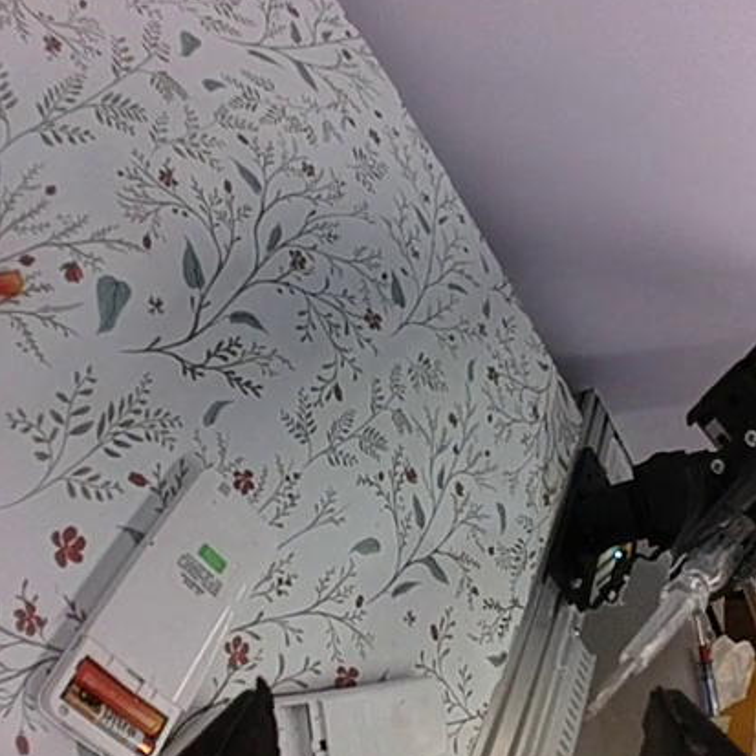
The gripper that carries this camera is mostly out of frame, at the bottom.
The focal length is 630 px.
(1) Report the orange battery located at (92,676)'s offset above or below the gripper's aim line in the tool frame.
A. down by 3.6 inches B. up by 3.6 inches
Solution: A. down by 3.6 inches
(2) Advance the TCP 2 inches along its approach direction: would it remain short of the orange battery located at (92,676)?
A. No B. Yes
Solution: B. Yes
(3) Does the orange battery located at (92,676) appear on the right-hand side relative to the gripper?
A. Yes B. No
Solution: B. No
